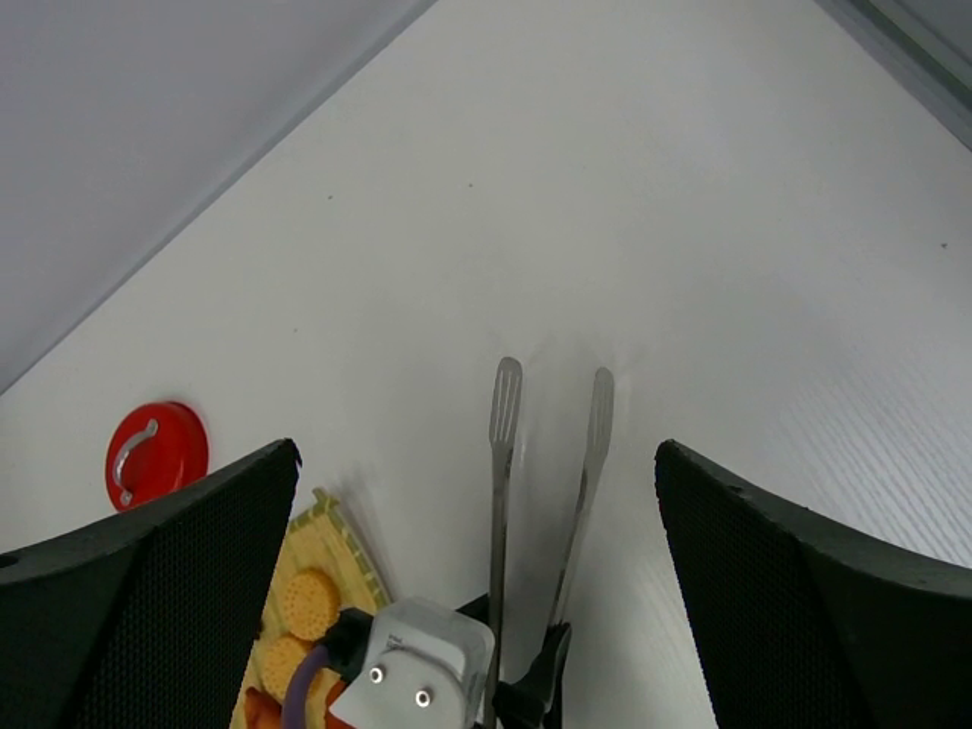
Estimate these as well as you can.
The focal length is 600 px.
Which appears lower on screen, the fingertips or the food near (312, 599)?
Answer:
the food near (312, 599)
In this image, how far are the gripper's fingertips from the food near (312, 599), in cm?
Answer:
32.7 centimetres
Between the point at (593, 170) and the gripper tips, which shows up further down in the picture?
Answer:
the gripper tips
